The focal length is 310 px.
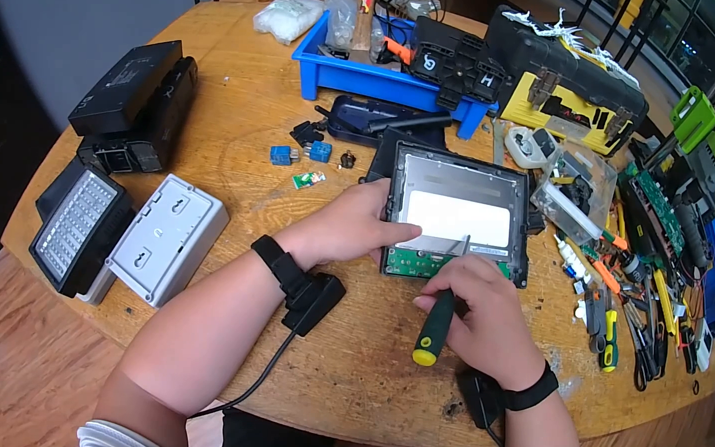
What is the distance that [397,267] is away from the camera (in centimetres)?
32.6

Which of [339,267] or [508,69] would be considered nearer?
[339,267]

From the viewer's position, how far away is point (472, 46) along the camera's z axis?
12.59 inches

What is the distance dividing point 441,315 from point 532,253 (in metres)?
0.218

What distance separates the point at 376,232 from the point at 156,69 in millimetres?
349

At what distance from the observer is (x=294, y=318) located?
28.3 cm

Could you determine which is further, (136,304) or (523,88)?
(523,88)

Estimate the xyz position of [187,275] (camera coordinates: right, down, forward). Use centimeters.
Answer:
(-18.4, 5.9, 29.6)

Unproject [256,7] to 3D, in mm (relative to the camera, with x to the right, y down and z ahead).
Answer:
(-250, -543, 606)

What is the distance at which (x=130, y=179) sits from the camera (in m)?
0.347

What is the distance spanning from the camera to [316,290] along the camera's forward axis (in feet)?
0.942

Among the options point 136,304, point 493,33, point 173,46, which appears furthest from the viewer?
point 493,33

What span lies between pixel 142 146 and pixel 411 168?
325 mm

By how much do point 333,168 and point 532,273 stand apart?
0.306m

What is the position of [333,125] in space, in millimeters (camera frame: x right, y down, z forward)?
(-33, -136, 412)

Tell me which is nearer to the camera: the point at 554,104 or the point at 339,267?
the point at 339,267

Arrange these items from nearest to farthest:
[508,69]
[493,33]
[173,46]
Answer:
[173,46]
[508,69]
[493,33]

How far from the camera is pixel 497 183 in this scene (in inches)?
14.21

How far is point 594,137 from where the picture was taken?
466mm

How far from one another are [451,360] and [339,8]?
1.756 ft

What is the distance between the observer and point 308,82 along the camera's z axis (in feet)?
1.377

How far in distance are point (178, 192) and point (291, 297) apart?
175 mm

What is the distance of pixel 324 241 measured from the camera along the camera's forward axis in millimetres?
283
